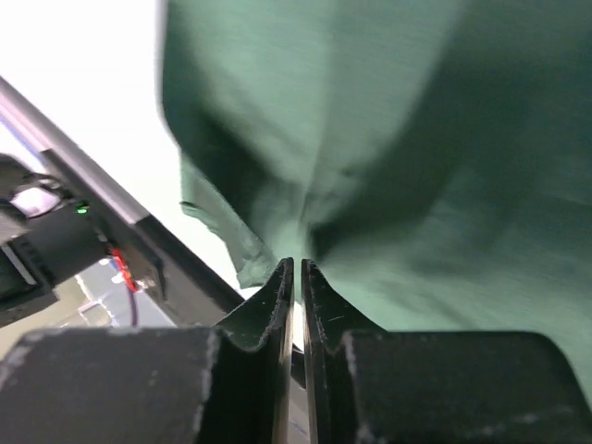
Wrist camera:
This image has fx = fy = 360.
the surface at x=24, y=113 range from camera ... 15 inches
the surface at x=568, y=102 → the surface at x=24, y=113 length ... 19 inches
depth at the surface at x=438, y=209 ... 4 inches
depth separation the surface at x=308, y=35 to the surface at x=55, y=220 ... 9 inches
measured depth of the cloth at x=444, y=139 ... 4 inches
